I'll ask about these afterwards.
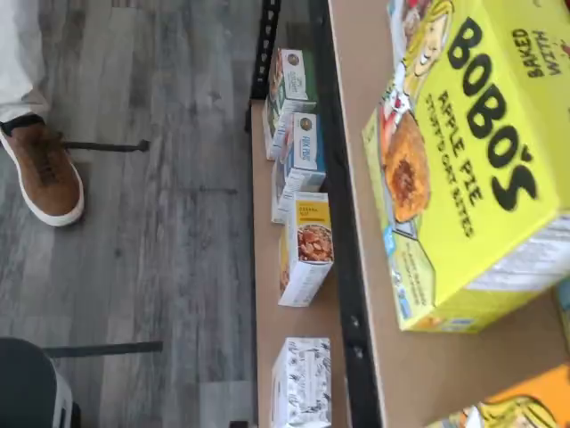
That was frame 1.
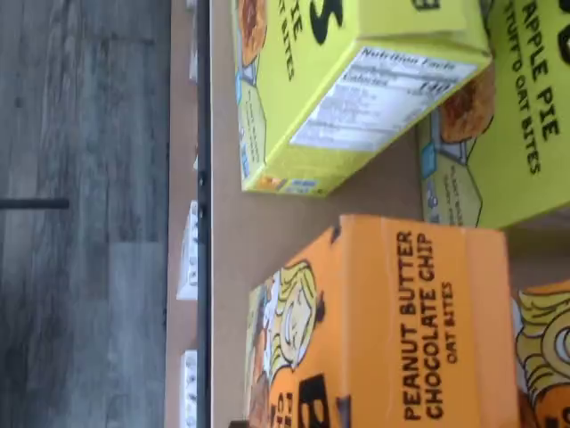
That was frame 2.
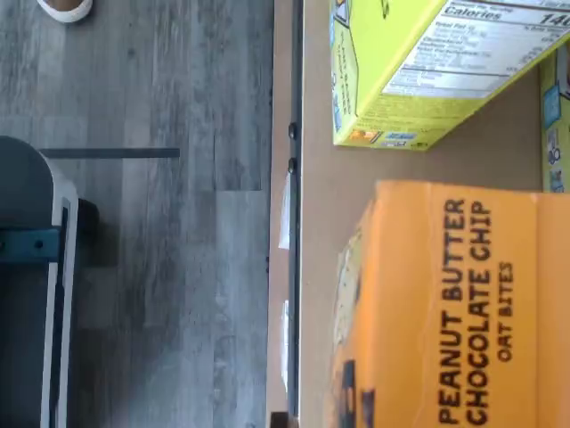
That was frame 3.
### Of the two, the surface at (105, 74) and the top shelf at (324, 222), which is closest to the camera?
Closer: the top shelf at (324, 222)

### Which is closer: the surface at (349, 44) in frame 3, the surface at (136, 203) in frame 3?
It's the surface at (349, 44) in frame 3.

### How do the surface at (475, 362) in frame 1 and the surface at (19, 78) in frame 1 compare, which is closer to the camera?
The surface at (475, 362) in frame 1 is closest.

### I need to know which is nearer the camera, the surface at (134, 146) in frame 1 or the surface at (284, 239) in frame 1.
The surface at (284, 239) in frame 1, it seems.

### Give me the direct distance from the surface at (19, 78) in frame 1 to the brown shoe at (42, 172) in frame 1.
roughly 18.6 cm

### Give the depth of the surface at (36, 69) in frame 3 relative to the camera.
Approximately 102.3 cm.

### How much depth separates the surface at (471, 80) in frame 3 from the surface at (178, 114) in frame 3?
About 82.7 cm.

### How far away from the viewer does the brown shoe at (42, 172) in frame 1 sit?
I'd estimate 109.5 cm.

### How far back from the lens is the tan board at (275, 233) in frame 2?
That's 29.1 cm.

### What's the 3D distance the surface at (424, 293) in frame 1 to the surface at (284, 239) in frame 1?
Looks like 69.2 cm.

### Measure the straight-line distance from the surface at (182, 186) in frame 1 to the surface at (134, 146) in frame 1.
I get 15.5 cm.

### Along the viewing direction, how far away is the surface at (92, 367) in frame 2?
The depth is 90.9 cm.

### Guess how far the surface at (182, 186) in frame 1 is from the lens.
Close to 119.5 cm.

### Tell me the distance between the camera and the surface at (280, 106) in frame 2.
The surface at (280, 106) in frame 2 sits about 22.7 cm away.

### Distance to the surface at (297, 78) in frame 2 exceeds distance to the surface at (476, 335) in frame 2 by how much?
6.5 cm, approximately.

